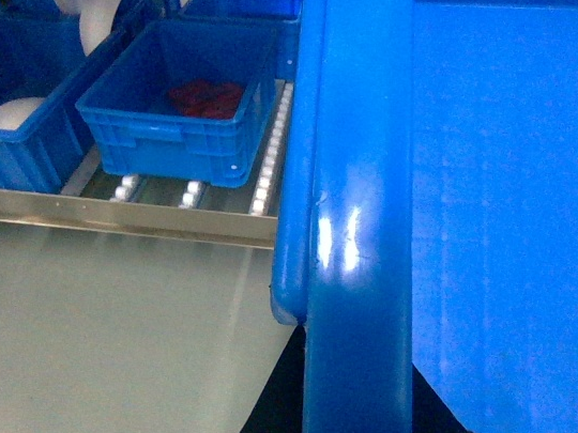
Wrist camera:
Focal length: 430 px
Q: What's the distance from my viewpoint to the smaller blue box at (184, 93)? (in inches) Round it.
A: 42
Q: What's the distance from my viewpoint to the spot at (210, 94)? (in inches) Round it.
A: 42
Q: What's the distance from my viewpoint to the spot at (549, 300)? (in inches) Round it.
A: 8
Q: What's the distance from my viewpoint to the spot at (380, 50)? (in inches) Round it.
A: 3
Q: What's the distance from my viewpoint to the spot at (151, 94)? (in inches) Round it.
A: 42
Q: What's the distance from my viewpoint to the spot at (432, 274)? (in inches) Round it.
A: 9
